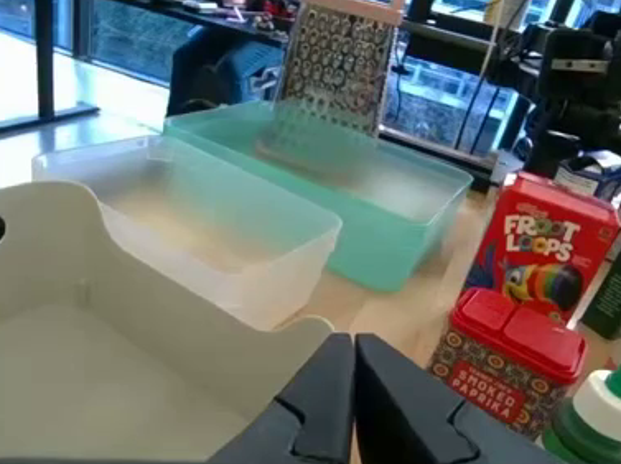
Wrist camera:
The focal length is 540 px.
Tool tip moves 0.058 m along its heading. Still short of the red-lidded jar afterwards? (Y/N)
Y
Determine whether the red-lidded jar is positioned to the right of the gripper in the frame. (Y/N)
Y
Am I, at my fingertips, closer than 0.34 m to the small green bottle? (Y/N)
Y
remaining fingertip advance to the red box at x=552, y=231?
Only counting the approach direction, the red box at x=552, y=231 is forward of the fingertip plane by 0.228 m.
How far to the side of the end effector does the red box at x=552, y=231 lie?
With respect to the gripper tips, the lateral displacement of the red box at x=552, y=231 is 0.149 m to the right.
